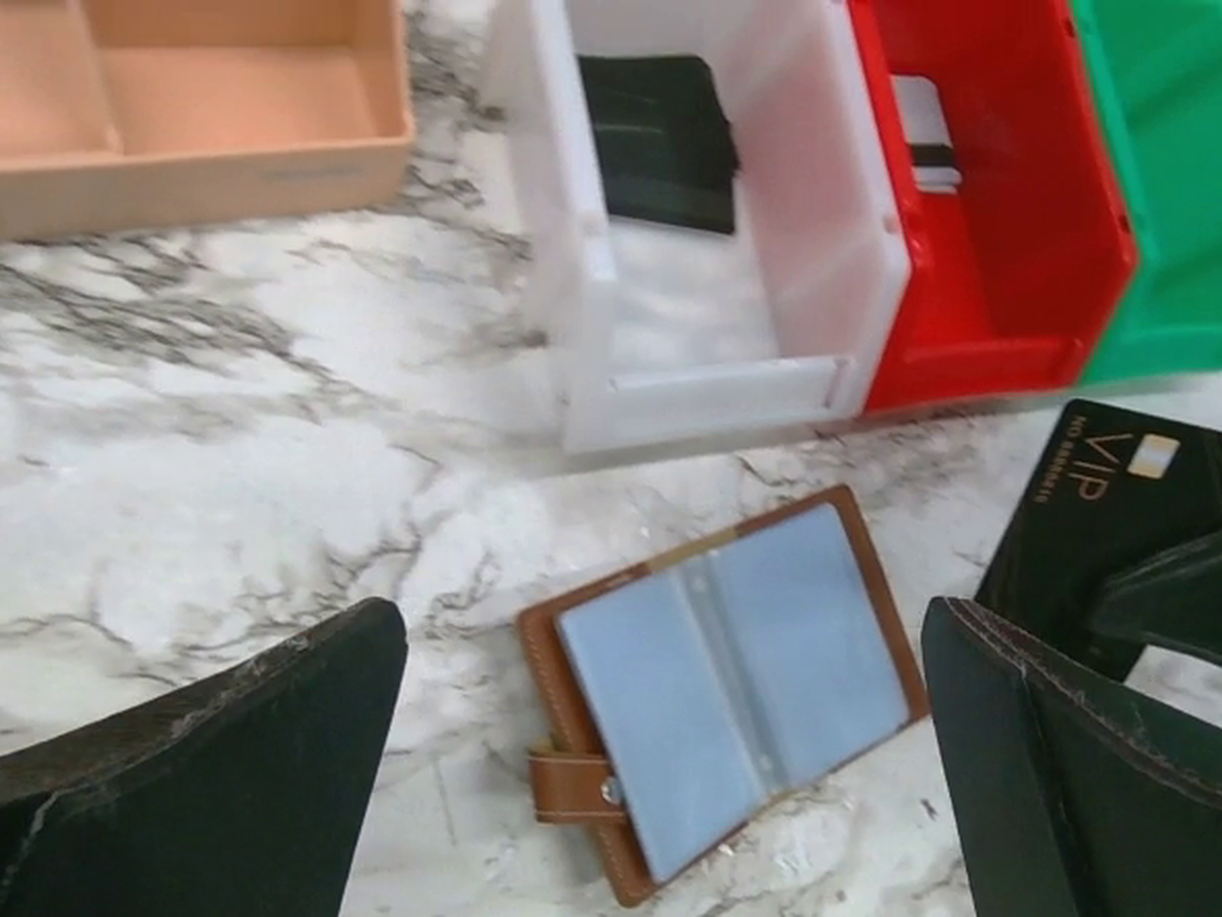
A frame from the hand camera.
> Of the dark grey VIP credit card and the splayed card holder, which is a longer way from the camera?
the splayed card holder
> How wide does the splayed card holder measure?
about 0.099 meters
